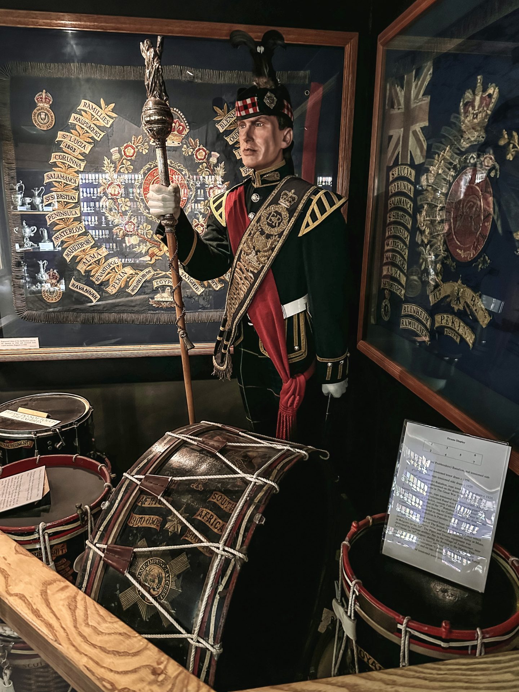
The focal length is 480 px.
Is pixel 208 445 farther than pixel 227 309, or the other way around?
pixel 227 309

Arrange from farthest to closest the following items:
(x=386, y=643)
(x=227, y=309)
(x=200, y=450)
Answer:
(x=227, y=309) → (x=200, y=450) → (x=386, y=643)

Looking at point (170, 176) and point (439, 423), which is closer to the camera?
point (439, 423)

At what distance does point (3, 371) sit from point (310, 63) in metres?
2.01

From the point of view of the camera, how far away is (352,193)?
7.25 feet

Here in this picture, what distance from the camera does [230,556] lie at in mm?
1184

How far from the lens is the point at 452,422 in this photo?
1536 millimetres

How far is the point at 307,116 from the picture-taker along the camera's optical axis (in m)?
2.08

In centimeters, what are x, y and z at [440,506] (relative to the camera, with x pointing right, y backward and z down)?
(48, -127, 42)

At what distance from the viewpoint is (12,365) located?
2.36 meters

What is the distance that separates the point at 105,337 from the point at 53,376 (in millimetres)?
353

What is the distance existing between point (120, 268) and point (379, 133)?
4.19 feet

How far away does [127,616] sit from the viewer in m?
1.23

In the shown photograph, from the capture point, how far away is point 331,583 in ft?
5.90

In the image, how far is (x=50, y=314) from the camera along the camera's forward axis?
2258 millimetres

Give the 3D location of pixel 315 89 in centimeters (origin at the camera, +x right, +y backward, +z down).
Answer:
(24, -207, -110)

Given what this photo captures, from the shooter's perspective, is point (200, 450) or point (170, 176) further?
point (170, 176)

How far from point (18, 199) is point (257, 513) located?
5.72 ft

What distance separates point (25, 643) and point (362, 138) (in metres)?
2.13

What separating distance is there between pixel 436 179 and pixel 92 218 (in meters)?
1.45

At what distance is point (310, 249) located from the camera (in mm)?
1709

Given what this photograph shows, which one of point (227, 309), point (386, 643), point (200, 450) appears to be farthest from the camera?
point (227, 309)

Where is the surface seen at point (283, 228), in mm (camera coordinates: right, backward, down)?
(84, -1710, -417)
